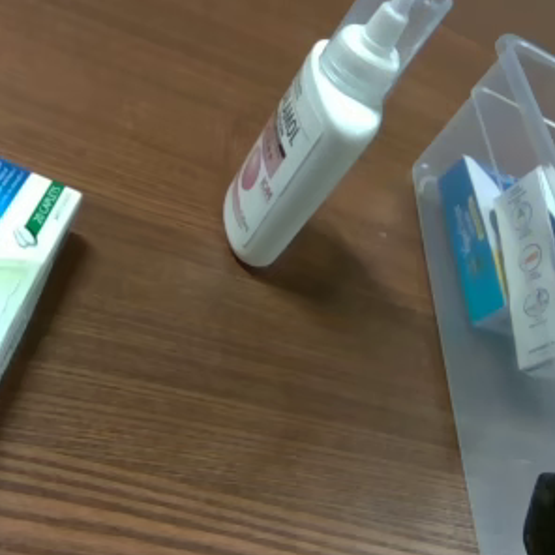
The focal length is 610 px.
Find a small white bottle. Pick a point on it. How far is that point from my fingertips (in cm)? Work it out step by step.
Where the fingertips would meet: pixel (232, 503), depth ≈ 9.5 cm
Small white bottle: pixel (321, 128), depth ≈ 23.3 cm
Ahead = object depth − fingertip depth = 23.3 − 9.5 = 13.8 cm
Right of the fingertips ≈ 3.3 cm
Down from the fingertips ≈ -9.5 cm
Total distance = √(ahead² + right² + down²) = √(13.8² + 3.3² + (-9.5)²) = 17.1 cm
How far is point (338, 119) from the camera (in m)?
0.231
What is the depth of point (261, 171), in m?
0.268
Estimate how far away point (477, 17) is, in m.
0.597
